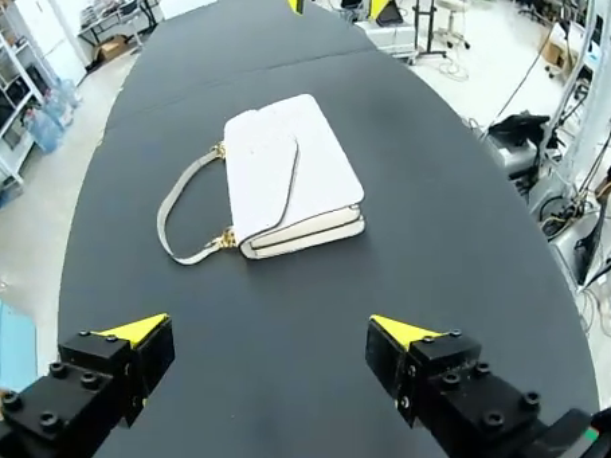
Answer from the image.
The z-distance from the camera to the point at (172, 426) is 218 mm.
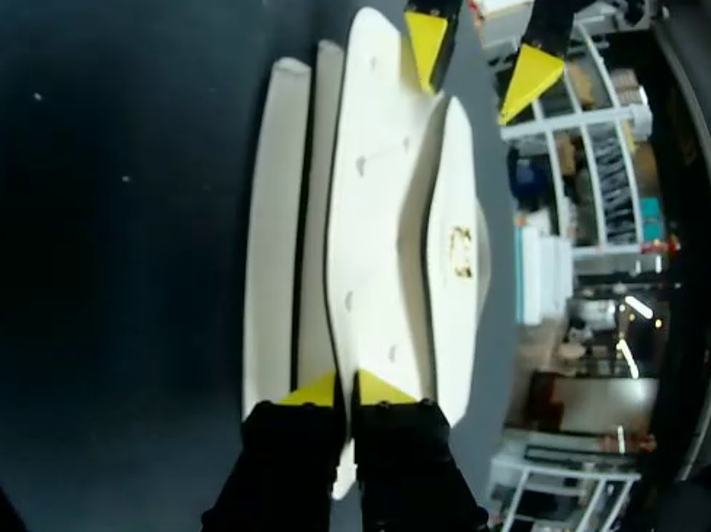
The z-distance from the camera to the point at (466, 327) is 155 mm.
